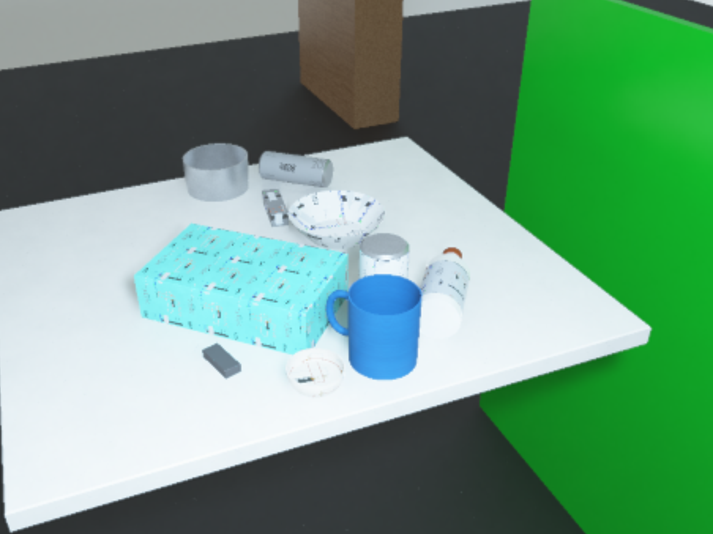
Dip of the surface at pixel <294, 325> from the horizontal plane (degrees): 90
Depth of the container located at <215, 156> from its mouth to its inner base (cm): 6.2
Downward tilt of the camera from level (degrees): 33
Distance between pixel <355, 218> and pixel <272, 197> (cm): 15.5
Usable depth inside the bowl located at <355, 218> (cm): 4.0
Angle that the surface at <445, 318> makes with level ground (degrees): 90
